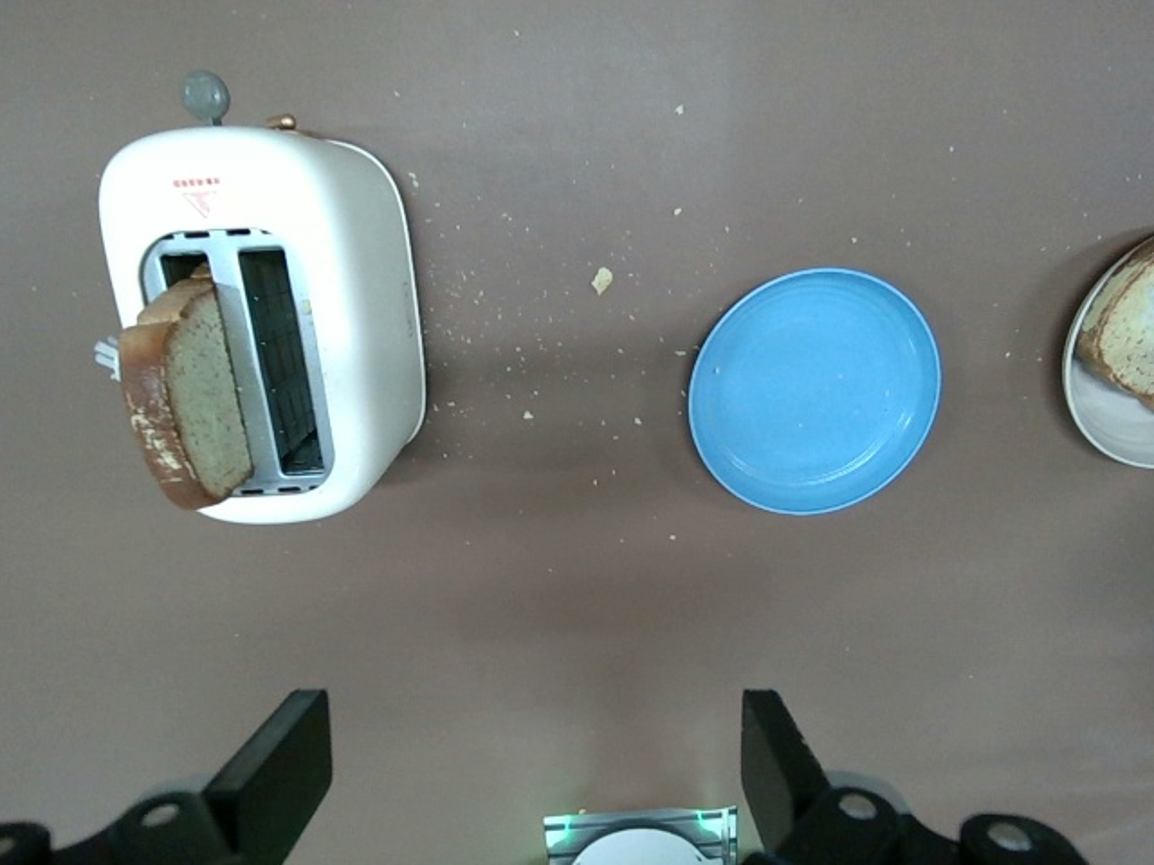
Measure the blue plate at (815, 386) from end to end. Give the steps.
True size ≈ 19.8 cm
Endpoints: (722, 483), (905, 300)
Size in the image = √((905 - 722)² + (483 - 300)²) = 259 px
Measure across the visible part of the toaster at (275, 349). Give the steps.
True size ≈ 21.8 cm
Endpoints: (235, 127), (307, 520)
Size in the image = √((307 - 235)² + (520 - 127)²) = 400 px
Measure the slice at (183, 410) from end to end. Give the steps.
True size ≈ 10.7 cm
Endpoints: (160, 296), (203, 506)
Size in the image = √((203 - 160)² + (506 - 296)²) = 214 px
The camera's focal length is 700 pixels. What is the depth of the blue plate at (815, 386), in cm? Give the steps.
Depth = focal length · true size / size in the image = 700 · 19.8 / 259 = 53.5 cm
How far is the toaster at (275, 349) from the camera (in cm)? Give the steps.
Depth = focal length · true size / size in the image = 700 · 21.8 / 400 = 38.1 cm
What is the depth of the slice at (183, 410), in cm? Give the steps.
Depth = focal length · true size / size in the image = 700 · 10.7 / 214 = 35.0 cm
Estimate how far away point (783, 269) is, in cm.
53.6
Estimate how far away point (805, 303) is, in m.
0.538
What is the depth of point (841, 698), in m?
0.664
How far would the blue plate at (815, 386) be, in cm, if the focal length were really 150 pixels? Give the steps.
Depth = focal length · true size / size in the image = 150 · 19.8 / 259 = 11.5 cm
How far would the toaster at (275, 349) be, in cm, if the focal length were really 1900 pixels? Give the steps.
Depth = focal length · true size / size in the image = 1900 · 21.8 / 400 = 103.5 cm
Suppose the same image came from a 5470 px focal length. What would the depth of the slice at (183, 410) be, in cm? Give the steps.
Depth = focal length · true size / size in the image = 5470 · 10.7 / 214 = 273.5 cm
